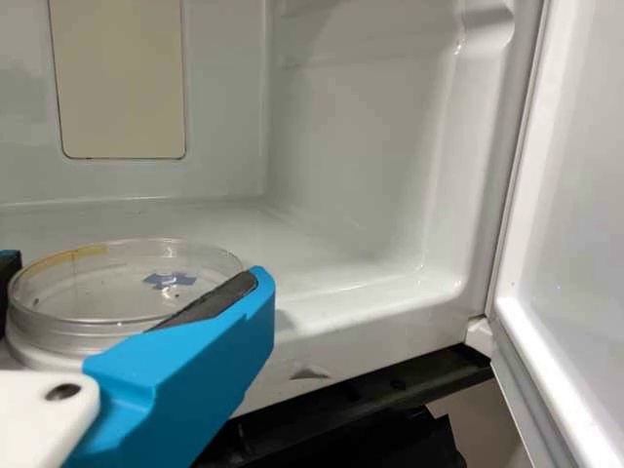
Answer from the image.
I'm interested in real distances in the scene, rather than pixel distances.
Input: The spot at (585,333) from the spot at (474,63), distance?
Output: It comes to 0.143 metres.
Input: Estimate how far the spot at (462,129) lies from the spot at (560,332) in the physical scene.
Output: Around 0.116 metres, point to point.
Input: What's the camera depth reading for the spot at (560,332)?
Output: About 0.168 metres.
Input: dist the spot at (621,170) to the spot at (363,414)?
Output: Somewhere around 0.151 metres.
Input: does the camera sit more than 0.48 metres from the spot at (462,129)
(yes/no)
Output: No
